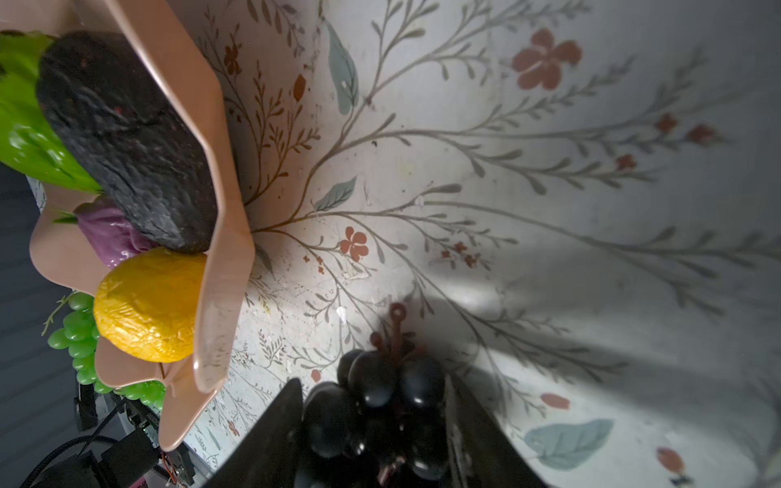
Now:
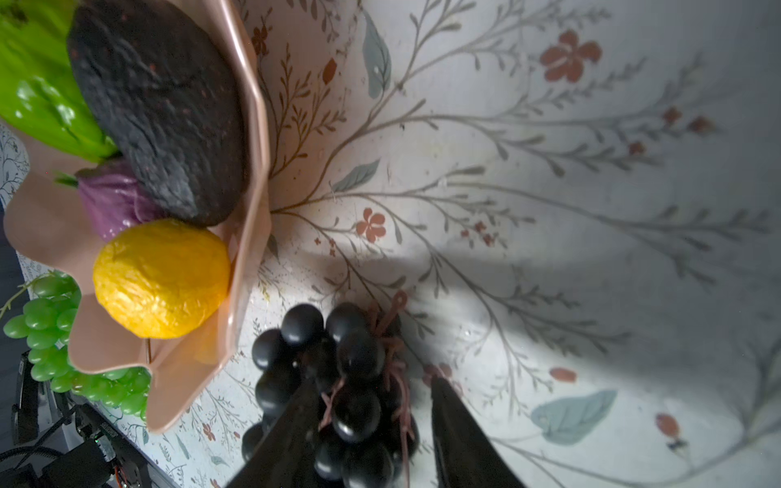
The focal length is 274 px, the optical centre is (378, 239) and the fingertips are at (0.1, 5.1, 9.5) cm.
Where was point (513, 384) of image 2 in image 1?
[504, 406]
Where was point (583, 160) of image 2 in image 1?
[565, 176]
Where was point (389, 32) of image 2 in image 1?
[353, 43]
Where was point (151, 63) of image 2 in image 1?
[116, 105]
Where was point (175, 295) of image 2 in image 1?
[167, 326]
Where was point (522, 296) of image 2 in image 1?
[509, 319]
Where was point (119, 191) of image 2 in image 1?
[115, 224]
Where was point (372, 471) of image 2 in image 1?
out of view
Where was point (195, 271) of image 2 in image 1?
[186, 300]
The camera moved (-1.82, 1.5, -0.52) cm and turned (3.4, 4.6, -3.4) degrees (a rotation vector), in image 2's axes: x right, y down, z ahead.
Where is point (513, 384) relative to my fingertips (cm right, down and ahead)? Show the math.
In image 1: (504, 406)
Lens distortion: small
With the camera's turn undone = (504, 406) rotated by (-3.4, -4.6, 3.4) degrees = (472, 430)
Shift in y = 430 - 384 = 46 px
Pixels from centre = 430 - 239 = 191 px
Depth = (focal length · move down - pixels from centre · move ahead) / shift = (274 · 1.5 - 191 · (-0.52)) / 46 = (411 - (-99.32)) / 46 = 510.32 / 46 = 11.1 cm
Right of the camera ≈ 5.5 cm
Down from the camera ≈ 5.5 cm
From the fingertips = (right, down, depth) - fingertips = (5.5, 5.5, 11.1) - (0.1, 5.1, 9.5) = (5.4, 0.4, 1.6) cm
Would closing now pinch that exact spot? no
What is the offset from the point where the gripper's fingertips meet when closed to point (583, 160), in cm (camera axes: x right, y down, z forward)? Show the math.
In image 1: (565, 176)
Lens distortion: small
With the camera's turn undone = (565, 176) rotated by (-3.4, -4.6, 3.4) degrees = (535, 205)
Shift in x = 535 - 583 = -48 px
Pixels from centre = 535 - 378 = 157 px
Depth = (focal length · move right - pixels from centre · move ahead) / shift = (274 · (-1.82) - 157 · (-0.52)) / (-48) = (-498.68 - (-81.64)) / (-48) = -417.04 / (-48) = 8.7 cm
Right of the camera ≈ 6.5 cm
Down from the camera ≈ -2.3 cm
From the fingertips = (right, down, depth) - fingertips = (6.5, -2.3, 8.7) - (0.1, 5.1, 9.5) = (6.4, -7.4, -0.8) cm
Would closing now pinch that exact spot? no
